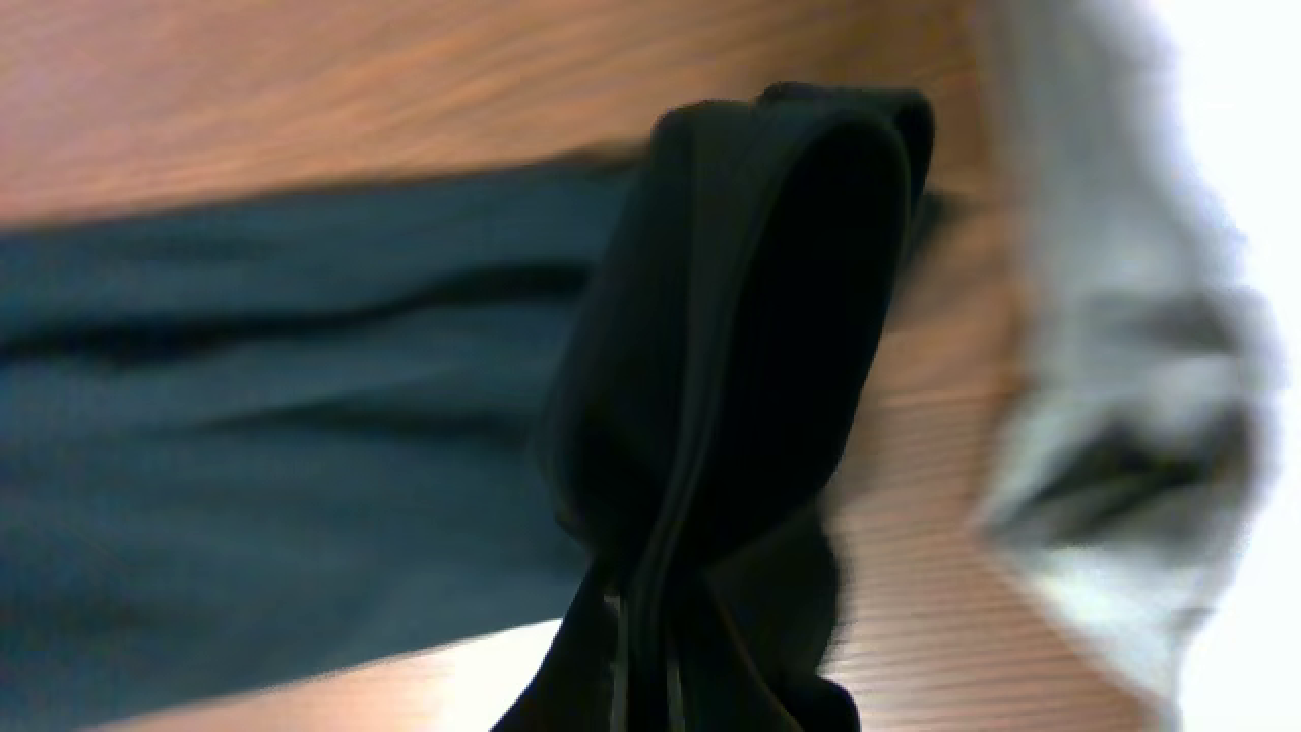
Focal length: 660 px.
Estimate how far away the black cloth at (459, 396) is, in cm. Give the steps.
True size ≈ 15.8 cm
Endpoints: (420, 183), (503, 626)
Apparent size = √((503 − 420)² + (626 − 183)²) = 451 px
Distance from the camera = focal length × true size / apparent size = 660 × 15.8 / 451 = 23.1 cm
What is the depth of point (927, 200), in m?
0.193
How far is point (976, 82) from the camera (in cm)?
18.6
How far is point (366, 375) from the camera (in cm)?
23.3
